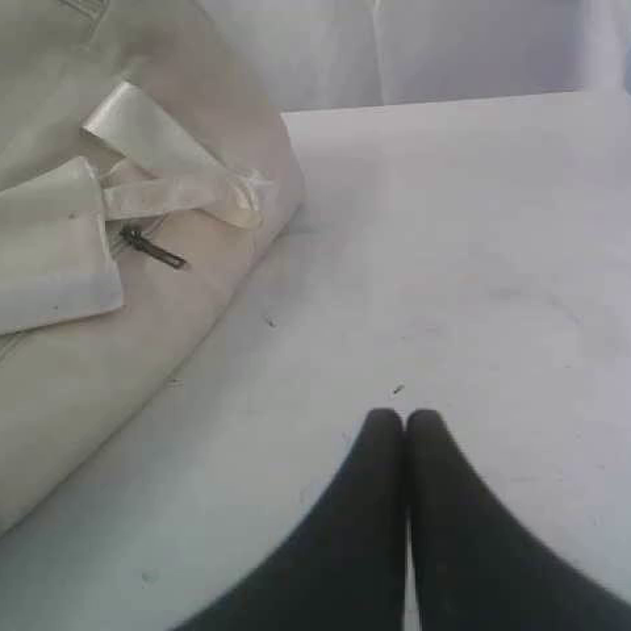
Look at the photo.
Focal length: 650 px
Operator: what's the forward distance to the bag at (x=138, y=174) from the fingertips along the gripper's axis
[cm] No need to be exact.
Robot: Roughly 28cm ahead of the tips.
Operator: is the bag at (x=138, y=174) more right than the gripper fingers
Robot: No.
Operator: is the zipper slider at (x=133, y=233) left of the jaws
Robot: Yes.
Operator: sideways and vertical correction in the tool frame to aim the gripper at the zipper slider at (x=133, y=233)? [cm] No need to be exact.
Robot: The gripper should go 14cm left and 2cm down.
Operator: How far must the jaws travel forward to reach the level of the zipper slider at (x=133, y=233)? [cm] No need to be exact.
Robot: Estimated 24cm.
